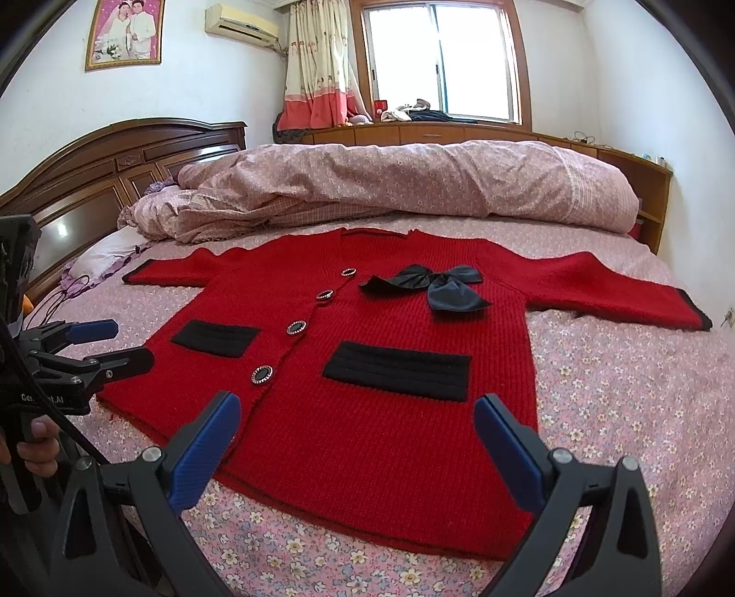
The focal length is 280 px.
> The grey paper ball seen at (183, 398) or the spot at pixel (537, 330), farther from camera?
Grey paper ball not visible
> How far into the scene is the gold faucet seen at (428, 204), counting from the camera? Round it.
Not found
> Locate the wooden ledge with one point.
(460, 133)
